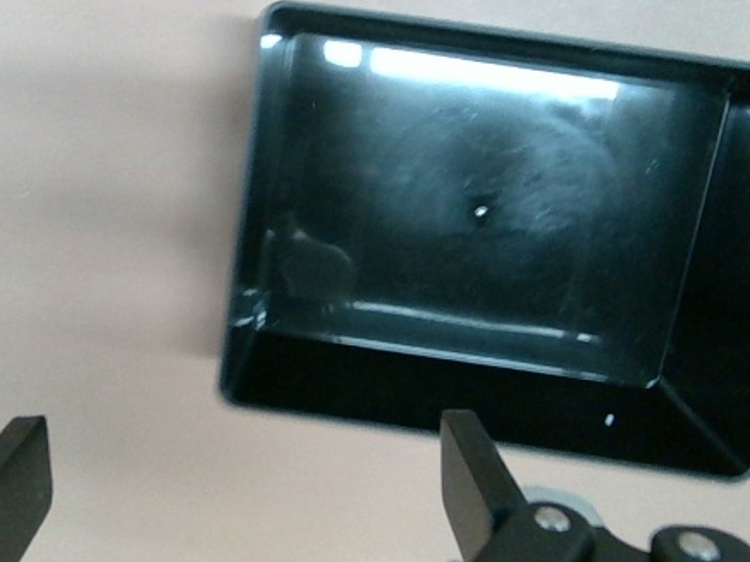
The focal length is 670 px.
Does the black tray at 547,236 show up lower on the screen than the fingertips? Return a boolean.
False
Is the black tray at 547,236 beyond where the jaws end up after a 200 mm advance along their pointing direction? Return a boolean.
True
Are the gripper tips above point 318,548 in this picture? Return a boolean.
True
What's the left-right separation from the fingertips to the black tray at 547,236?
0.195 m right
